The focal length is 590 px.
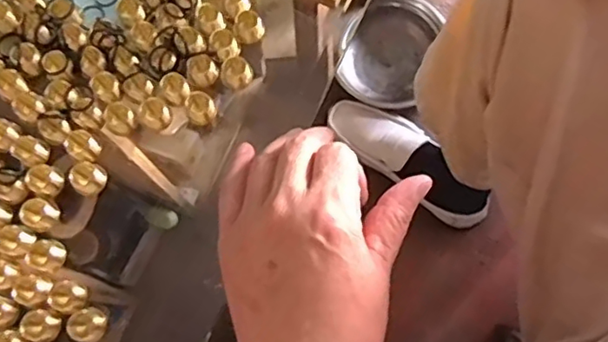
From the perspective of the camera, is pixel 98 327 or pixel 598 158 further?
pixel 598 158

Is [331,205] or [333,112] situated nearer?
[331,205]

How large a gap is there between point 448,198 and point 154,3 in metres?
0.519

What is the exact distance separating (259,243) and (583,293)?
1.104ft

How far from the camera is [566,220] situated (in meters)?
0.483

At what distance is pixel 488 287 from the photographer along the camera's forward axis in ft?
2.798

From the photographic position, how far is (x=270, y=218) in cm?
28.6

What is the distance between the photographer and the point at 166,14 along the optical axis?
40.3 centimetres

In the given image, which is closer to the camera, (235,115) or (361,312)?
(361,312)

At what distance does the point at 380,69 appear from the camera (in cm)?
93.3

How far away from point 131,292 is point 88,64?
0.499 meters

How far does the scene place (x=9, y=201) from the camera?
381mm

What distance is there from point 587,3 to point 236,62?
234 mm

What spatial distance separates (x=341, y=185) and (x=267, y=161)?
2.15 inches

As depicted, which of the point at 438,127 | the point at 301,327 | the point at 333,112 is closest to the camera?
the point at 301,327

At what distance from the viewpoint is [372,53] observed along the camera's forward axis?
93.2cm

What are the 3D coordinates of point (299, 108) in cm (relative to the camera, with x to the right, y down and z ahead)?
(-0.8, -10.0, 93.7)

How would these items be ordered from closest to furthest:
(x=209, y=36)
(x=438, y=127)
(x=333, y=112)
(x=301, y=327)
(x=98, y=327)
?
(x=301, y=327) → (x=98, y=327) → (x=209, y=36) → (x=438, y=127) → (x=333, y=112)

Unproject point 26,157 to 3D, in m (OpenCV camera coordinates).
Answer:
(-0.182, -0.009, 0.389)

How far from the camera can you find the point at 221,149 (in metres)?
0.894

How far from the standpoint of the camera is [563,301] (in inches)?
20.42

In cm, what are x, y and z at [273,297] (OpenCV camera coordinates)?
(-1.5, 6.0, 28.0)

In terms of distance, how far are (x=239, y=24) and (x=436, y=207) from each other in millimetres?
500
